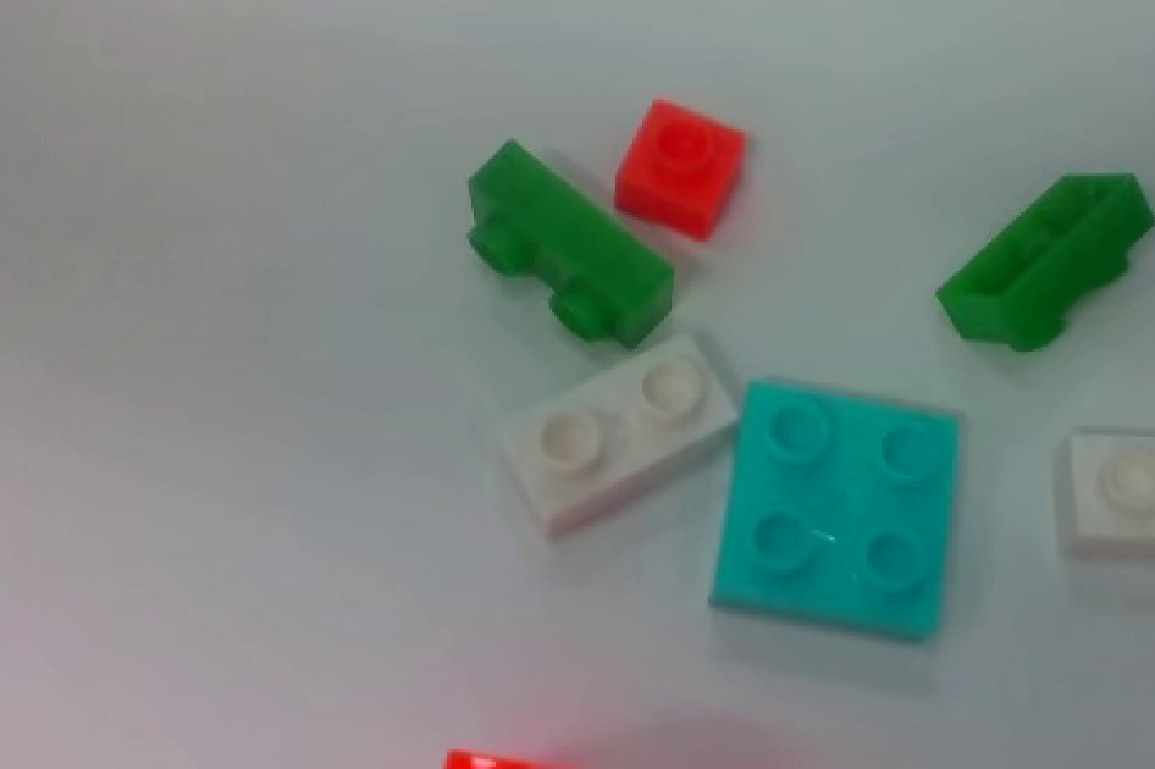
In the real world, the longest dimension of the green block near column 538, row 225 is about 3.5 cm.
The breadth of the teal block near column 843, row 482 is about 3.1 cm.
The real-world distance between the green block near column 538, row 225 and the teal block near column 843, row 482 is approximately 5.8 cm.
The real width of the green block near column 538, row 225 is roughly 1.4 cm.
